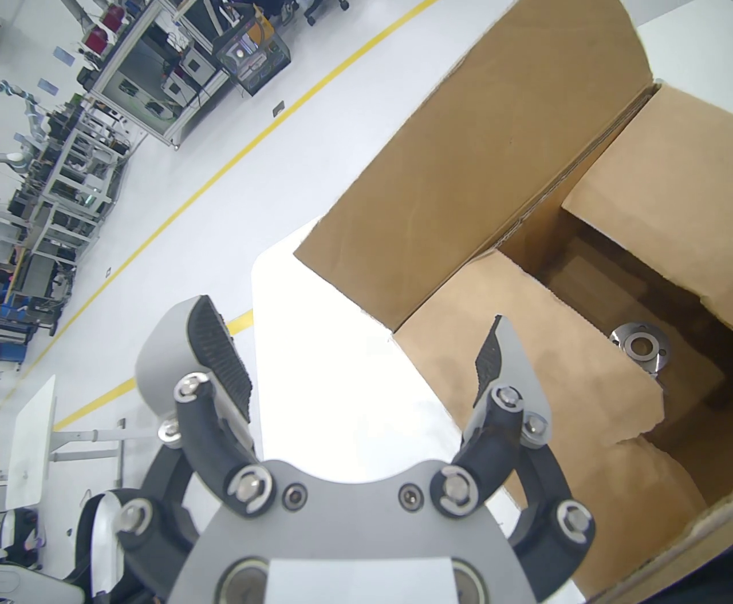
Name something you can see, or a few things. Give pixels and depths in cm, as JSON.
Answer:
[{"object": "round metal disc", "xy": [642, 346], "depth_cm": 27.6}]

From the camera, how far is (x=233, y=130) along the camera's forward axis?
2.274 metres

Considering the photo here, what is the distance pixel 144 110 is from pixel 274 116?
5.365 feet

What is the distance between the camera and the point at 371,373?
440 millimetres

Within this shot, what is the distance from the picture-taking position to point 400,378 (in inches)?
16.30

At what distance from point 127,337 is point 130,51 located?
2.610 metres

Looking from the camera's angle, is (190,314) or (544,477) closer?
(544,477)

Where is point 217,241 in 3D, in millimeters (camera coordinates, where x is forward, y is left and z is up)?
(1941, 997, 457)

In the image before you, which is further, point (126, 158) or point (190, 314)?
point (126, 158)

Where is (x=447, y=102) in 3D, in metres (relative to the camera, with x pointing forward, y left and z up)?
(0.188, -0.064, 0.143)

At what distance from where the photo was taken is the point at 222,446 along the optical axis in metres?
0.067

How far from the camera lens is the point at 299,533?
0.052 m

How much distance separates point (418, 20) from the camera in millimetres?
1527

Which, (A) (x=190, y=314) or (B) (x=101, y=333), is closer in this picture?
(A) (x=190, y=314)

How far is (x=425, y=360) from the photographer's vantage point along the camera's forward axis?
9.48 inches

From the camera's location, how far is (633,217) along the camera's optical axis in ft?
0.685

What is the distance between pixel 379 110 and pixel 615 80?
159.0 centimetres

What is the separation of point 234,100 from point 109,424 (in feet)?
9.916
